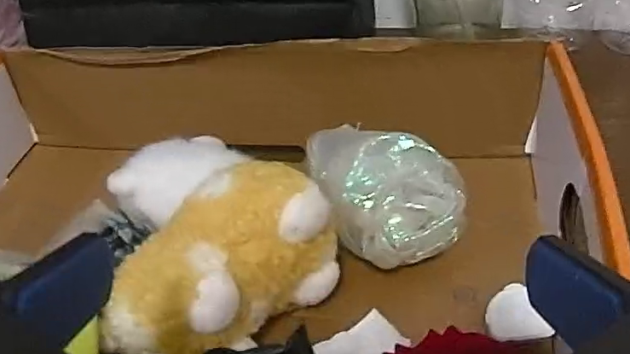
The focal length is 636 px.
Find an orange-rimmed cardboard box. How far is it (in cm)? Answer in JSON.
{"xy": [592, 148], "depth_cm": 21.8}
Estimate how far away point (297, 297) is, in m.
0.239
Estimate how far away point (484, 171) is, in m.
0.326
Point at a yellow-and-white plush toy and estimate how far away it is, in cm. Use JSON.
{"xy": [215, 267], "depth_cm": 21.0}
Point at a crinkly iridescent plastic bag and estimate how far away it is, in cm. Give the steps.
Location: (393, 194)
Endpoints: (363, 130), (425, 260)
Span in pixels = sqrt((425 - 363)^2 + (260 - 130)^2) = 144 px
True span ≈ 6.1 cm
Distance from the camera = focal length * true span / span in pixels = 636 * 6.1 / 144 = 26.9 cm
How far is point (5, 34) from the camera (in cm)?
49.4
